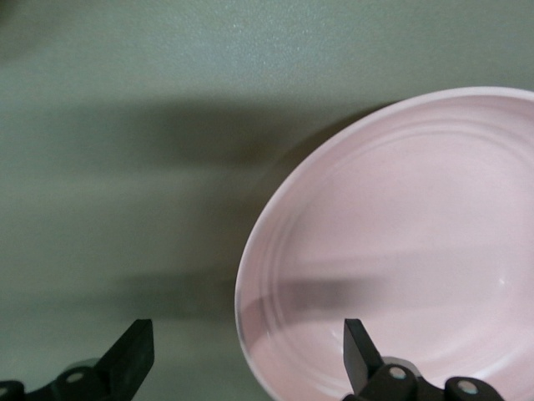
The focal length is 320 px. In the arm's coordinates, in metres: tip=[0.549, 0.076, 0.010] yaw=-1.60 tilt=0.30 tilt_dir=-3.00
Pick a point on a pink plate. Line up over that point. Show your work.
Pink plate: at (399, 229)
Going straight down, the gripper lands at: (249, 326)
Gap right in the image ≈ 0.076 m
Gap up in the image ≈ 0.047 m
Image right, in the arm's axes = (cos(yaw), sin(yaw)) = (cos(-1.60), sin(-1.60)) = (-0.029, -1.000)
Image up, in the arm's axes = (-sin(yaw), cos(yaw)) = (1.000, -0.029)
Move = gap right × image right + gap up × image up = 0.076 × (-0.029, -1.000) + 0.047 × (1.000, -0.029) = (0.045, -0.077) m
New position = tip + move = (0.549, 0.076) + (0.045, -0.077) = (0.594, -0.001) m
Distance to move = √(0.045² + (-0.077)²) = 0.089 m
Lined up before moving (within 0.02 m)? 0.089 ≥ 0.02, so no
